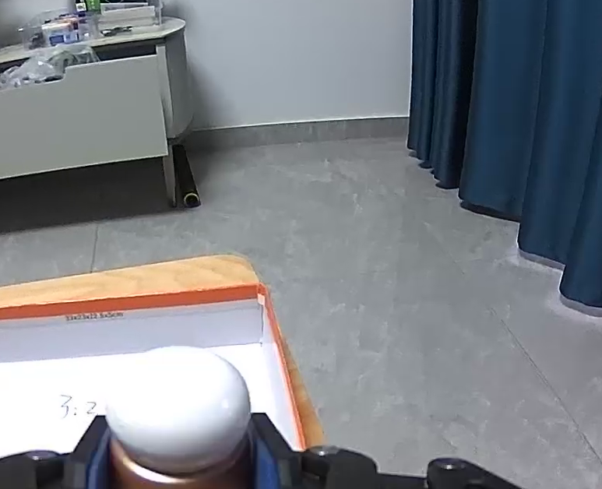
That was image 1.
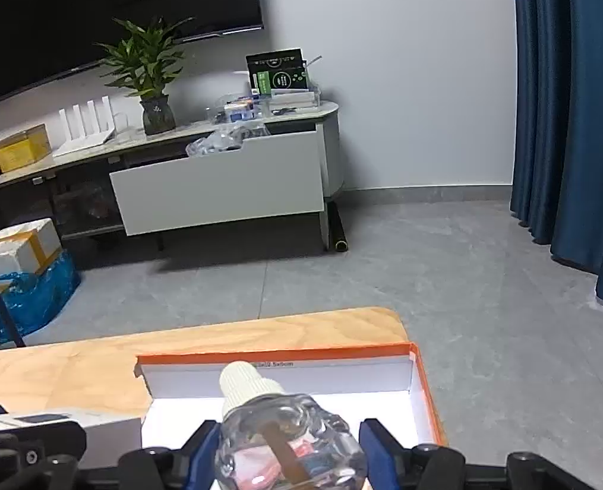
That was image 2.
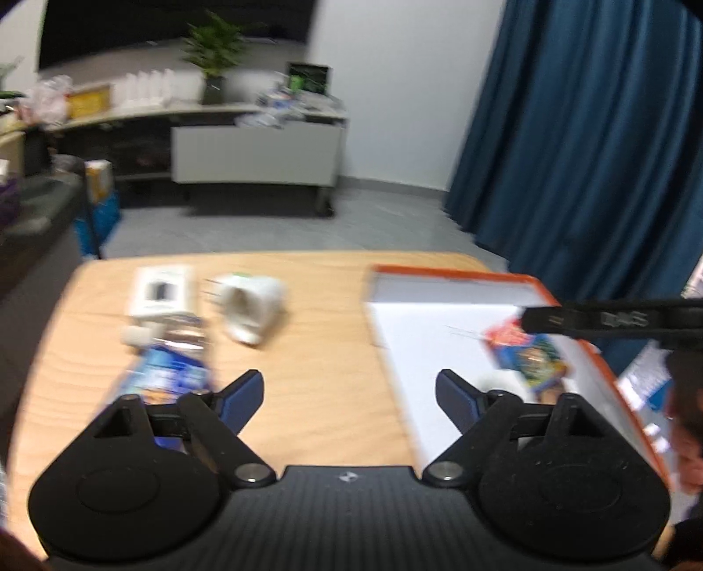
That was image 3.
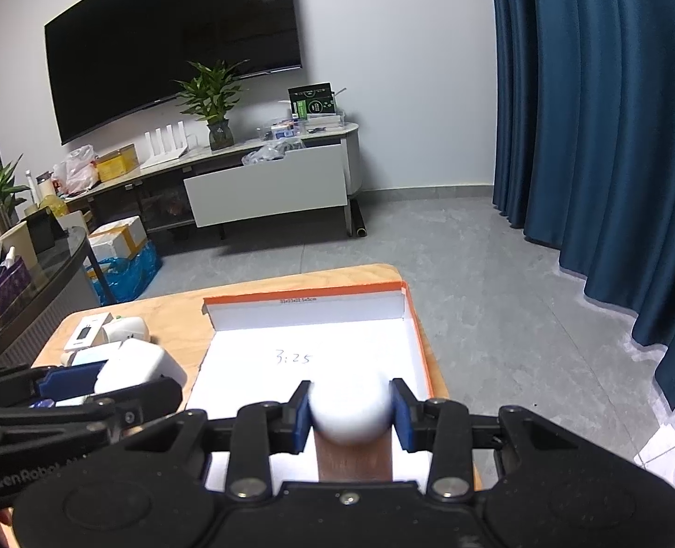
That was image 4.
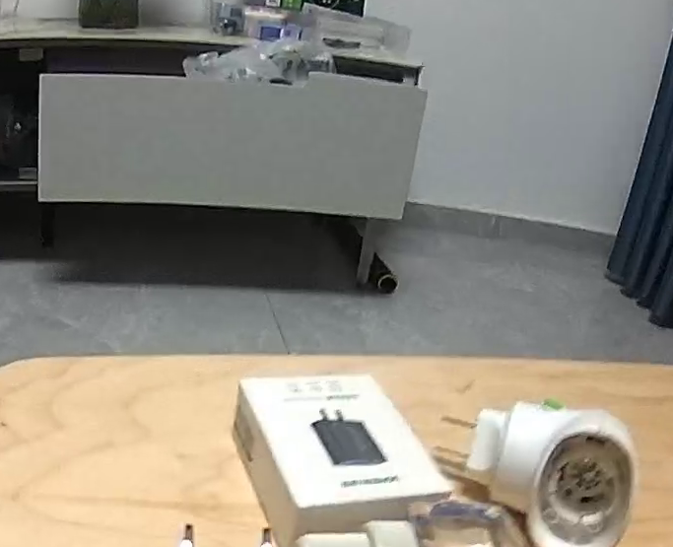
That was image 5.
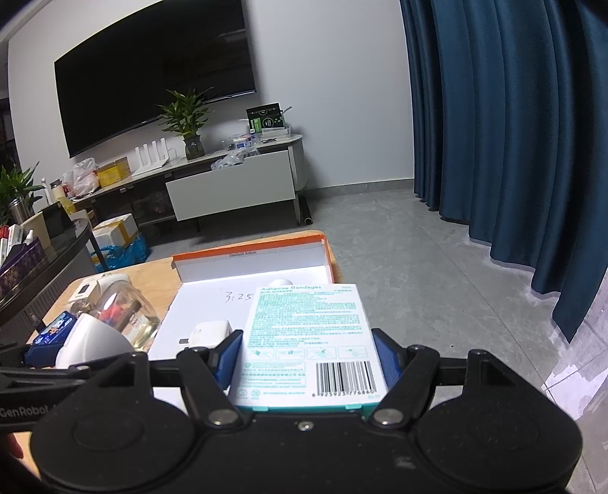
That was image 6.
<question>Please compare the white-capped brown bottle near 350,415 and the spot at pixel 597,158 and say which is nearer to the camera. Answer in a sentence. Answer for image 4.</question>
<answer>That's the white-capped brown bottle near 350,415.</answer>
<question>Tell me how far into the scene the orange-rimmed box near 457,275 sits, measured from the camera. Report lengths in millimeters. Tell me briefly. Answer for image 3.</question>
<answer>About 356mm.</answer>
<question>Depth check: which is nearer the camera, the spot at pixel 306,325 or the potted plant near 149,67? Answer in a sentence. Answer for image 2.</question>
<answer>The closer one is the spot at pixel 306,325.</answer>
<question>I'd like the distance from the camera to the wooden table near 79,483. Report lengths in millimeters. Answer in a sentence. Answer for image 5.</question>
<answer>It's roughly 248mm from the lens.</answer>
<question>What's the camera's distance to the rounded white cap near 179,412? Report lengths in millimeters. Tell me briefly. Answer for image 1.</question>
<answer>102mm.</answer>
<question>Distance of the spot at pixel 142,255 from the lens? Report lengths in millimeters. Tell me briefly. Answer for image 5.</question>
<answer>Estimated at 1396mm.</answer>
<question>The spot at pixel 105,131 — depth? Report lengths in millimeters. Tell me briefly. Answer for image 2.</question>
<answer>Approximately 1526mm.</answer>
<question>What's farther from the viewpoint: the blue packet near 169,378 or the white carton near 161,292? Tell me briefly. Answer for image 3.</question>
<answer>The white carton, I'd say.</answer>
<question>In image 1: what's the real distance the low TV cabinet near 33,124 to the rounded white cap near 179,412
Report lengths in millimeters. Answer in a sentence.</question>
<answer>The distance is about 1223mm.</answer>
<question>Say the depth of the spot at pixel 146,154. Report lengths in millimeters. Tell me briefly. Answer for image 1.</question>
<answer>Somewhere near 1251mm.</answer>
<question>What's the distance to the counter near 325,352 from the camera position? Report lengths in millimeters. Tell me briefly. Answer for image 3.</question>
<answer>Looks like 290mm.</answer>
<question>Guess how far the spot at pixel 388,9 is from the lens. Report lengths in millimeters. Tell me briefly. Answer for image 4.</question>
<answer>1233mm or so.</answer>
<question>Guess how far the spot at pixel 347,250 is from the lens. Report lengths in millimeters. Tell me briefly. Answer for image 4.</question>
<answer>Somewhere near 1360mm.</answer>
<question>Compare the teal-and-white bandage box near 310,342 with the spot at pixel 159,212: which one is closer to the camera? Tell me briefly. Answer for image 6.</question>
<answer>The teal-and-white bandage box near 310,342, I think.</answer>
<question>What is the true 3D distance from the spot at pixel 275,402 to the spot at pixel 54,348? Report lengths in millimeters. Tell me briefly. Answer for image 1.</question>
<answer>About 158mm apart.</answer>
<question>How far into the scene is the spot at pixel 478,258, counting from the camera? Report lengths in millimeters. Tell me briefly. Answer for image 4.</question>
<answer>Maybe 1224mm.</answer>
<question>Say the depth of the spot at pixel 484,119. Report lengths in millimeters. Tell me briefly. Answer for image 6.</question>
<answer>Maybe 843mm.</answer>
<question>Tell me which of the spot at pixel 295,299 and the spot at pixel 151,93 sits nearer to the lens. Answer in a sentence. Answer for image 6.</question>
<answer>It looks like the spot at pixel 295,299 is nearer.</answer>
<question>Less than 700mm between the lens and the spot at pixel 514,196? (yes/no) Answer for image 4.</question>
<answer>No</answer>
